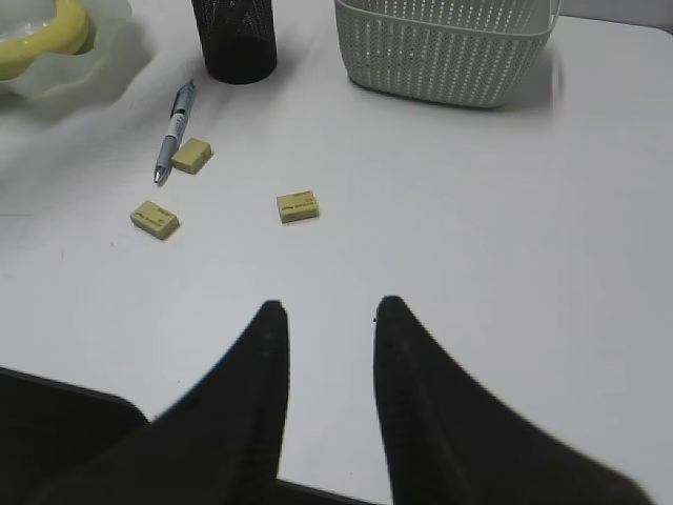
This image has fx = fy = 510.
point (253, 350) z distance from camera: 3.6 in
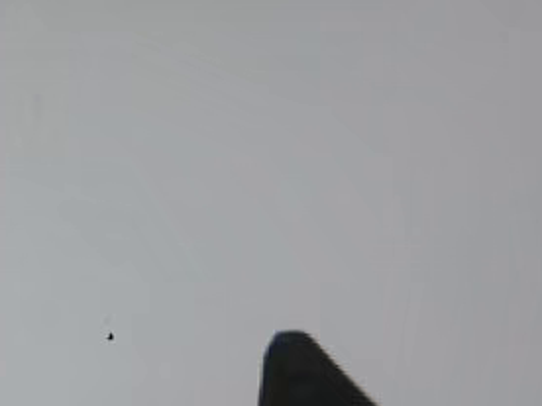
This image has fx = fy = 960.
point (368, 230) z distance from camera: 16.2 in
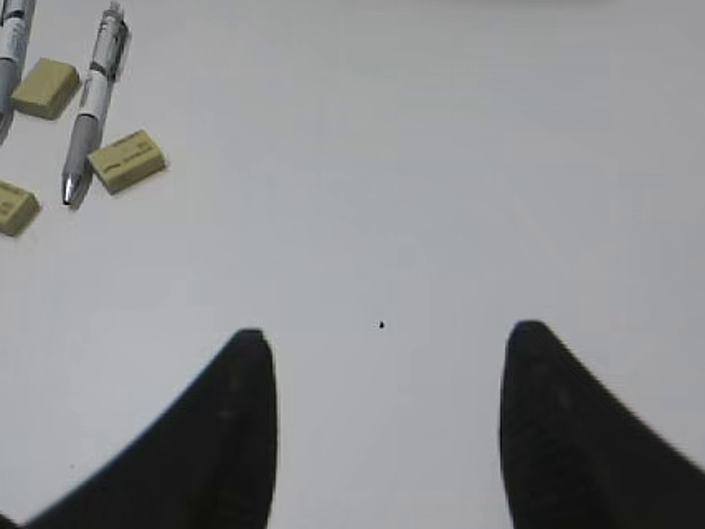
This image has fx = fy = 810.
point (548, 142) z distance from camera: 16.8 in
